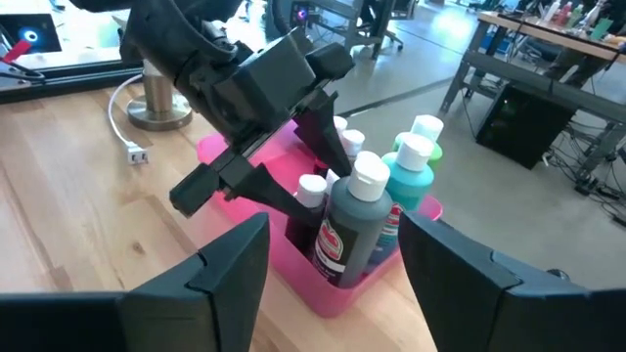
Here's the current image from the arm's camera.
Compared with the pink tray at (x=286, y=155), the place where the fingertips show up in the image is lower.
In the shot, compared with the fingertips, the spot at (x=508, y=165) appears higher.
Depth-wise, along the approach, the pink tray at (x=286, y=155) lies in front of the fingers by 37.9 centimeters.
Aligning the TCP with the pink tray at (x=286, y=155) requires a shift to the left.
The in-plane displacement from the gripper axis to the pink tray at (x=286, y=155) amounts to 5.1 centimeters left and 9.5 centimeters down.
